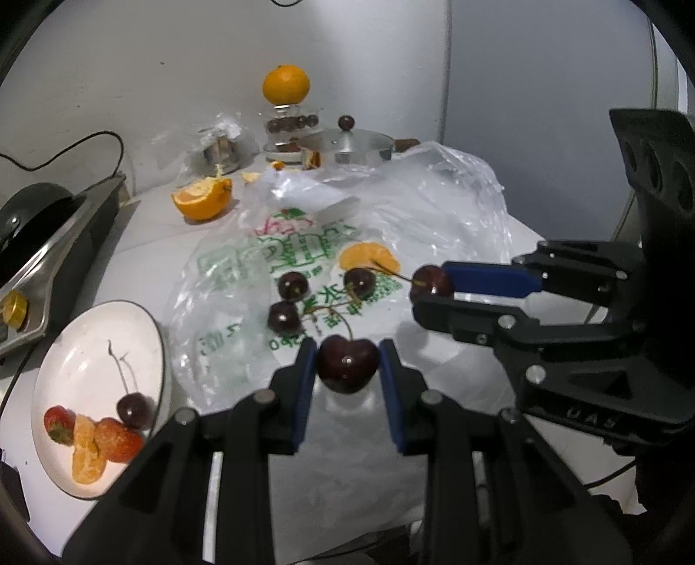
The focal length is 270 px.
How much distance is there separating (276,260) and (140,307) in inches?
5.69

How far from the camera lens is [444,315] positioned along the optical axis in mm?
116

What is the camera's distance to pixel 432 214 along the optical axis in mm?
256

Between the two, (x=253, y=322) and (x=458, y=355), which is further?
(x=253, y=322)

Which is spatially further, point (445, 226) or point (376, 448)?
point (445, 226)

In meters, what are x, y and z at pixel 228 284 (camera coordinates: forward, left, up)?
(0.226, 0.107, -0.003)

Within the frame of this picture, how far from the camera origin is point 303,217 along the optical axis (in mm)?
237

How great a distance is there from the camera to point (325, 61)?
503 millimetres

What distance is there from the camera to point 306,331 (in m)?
0.209

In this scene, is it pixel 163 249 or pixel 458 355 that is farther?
pixel 163 249

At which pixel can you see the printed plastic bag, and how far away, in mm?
(269, 261), 266 mm

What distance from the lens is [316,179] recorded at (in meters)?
0.219

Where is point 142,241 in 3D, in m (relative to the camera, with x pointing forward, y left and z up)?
(0.313, 0.305, 0.058)

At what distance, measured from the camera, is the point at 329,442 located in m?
0.142

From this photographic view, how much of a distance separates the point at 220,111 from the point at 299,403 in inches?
25.35

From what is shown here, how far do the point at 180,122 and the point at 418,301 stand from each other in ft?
2.080

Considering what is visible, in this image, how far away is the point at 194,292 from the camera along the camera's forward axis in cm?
20.4

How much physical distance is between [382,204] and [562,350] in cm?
22.6
